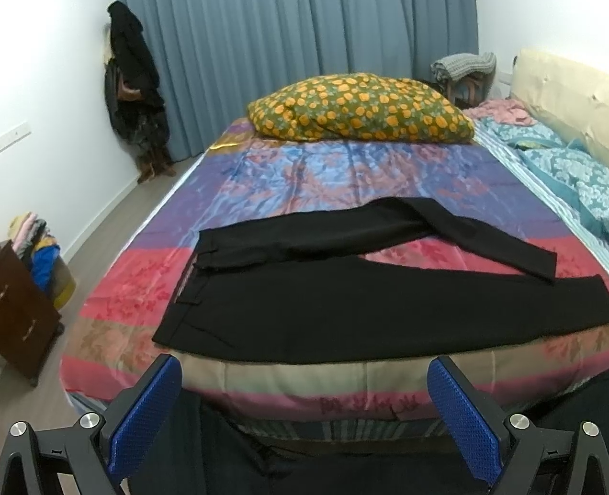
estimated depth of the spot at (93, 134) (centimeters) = 185
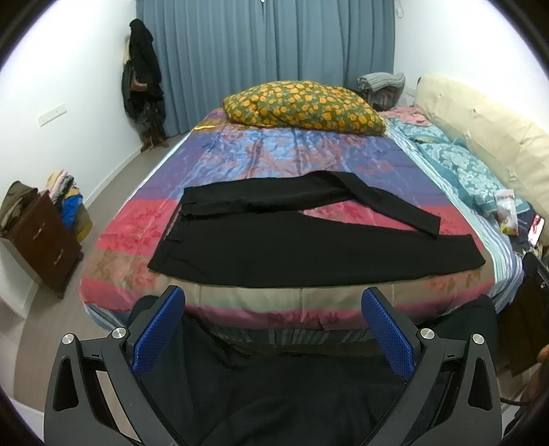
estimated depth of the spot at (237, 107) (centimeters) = 117
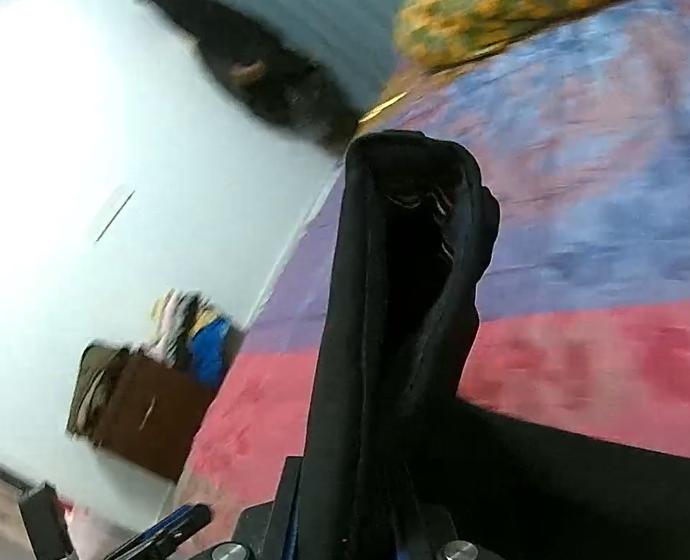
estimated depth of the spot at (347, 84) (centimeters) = 272
